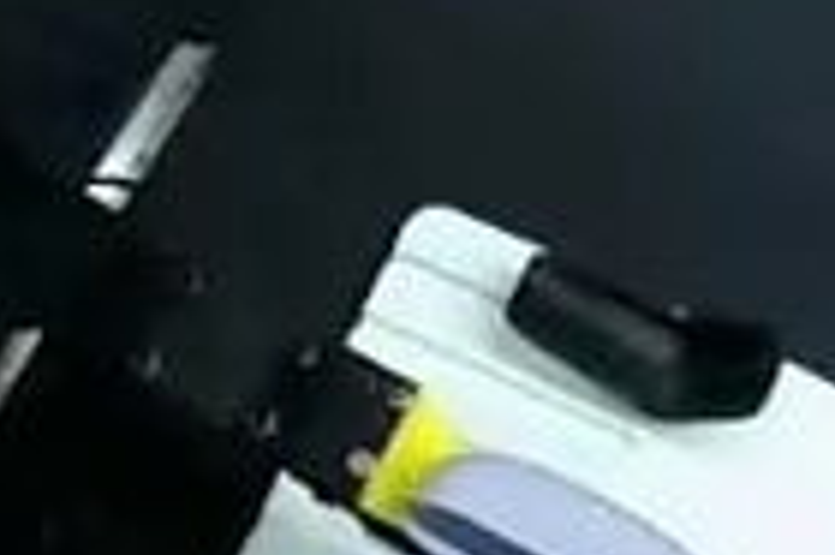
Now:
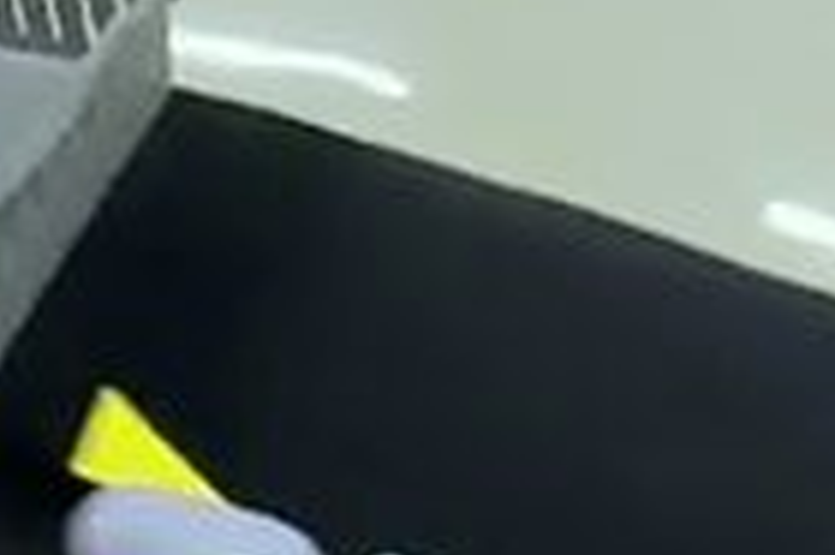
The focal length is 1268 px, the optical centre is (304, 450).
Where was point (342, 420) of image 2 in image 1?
[394, 33]
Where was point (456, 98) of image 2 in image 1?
out of view
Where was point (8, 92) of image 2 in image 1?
out of view
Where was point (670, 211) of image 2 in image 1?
out of view
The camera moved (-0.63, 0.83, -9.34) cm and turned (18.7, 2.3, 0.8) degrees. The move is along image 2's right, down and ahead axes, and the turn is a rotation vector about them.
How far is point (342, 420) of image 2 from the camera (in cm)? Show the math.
In image 1: (394, 33)
Lens distortion: too large to triangulate
Depth by eye ≈ 47.0 cm
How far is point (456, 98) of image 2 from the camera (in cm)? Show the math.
In image 1: out of view, so can't triangulate
Depth by eye ≈ 164.0 cm
